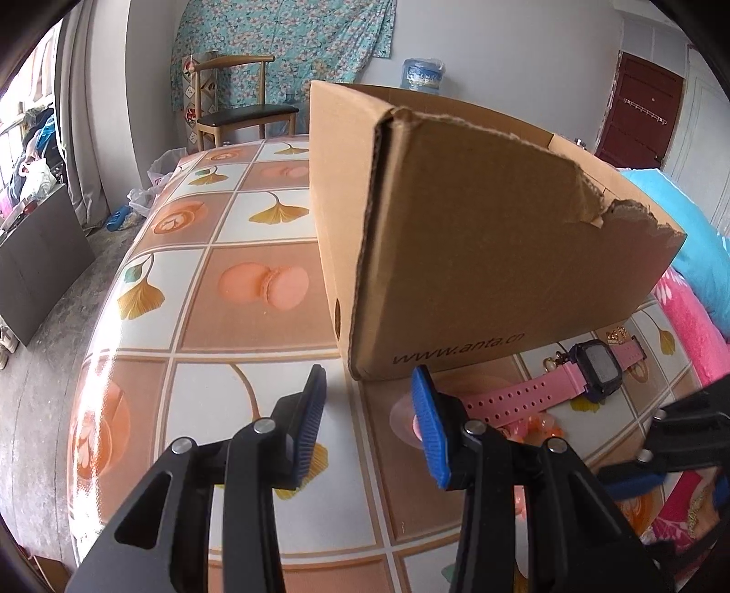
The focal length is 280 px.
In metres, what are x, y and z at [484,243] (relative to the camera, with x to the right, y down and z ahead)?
(0.034, -0.018, 0.073)

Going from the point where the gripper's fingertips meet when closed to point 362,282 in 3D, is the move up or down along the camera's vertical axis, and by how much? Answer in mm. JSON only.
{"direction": "up", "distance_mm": 42}

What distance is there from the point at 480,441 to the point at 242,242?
7.58 inches

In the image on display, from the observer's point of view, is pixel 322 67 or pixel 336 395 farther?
pixel 322 67

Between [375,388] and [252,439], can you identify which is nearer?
[252,439]

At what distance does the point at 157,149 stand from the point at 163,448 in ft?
5.43

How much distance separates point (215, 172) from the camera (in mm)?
281

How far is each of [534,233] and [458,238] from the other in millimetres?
28

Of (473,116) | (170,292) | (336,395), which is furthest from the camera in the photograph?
(473,116)

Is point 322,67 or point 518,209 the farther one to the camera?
point 322,67

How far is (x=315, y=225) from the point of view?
0.686ft

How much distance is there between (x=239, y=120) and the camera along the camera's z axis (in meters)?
0.83

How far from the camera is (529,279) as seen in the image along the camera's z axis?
9.2 centimetres

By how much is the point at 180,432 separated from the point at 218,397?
0.085 feet

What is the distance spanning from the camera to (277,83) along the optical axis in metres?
1.20

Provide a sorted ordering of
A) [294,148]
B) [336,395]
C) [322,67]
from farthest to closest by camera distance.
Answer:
[322,67] > [294,148] > [336,395]

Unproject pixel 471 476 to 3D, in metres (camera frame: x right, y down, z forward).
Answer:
(0.028, 0.046, 0.062)

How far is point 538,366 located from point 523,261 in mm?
95

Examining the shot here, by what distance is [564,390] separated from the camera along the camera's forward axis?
0.12m

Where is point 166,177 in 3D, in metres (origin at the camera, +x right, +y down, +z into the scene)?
(-0.928, -0.606, 0.963)

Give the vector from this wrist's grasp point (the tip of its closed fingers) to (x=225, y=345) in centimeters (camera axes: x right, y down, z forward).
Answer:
(-7.2, -1.5, 0.0)

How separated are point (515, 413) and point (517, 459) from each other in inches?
2.35

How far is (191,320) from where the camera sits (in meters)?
0.14

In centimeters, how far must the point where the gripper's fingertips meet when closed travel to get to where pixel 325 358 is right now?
2.2

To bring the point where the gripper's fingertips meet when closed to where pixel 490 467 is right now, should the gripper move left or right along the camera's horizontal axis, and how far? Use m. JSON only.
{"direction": "right", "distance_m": 0.032}

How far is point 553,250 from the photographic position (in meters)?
0.08

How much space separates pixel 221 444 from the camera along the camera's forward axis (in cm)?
7.1
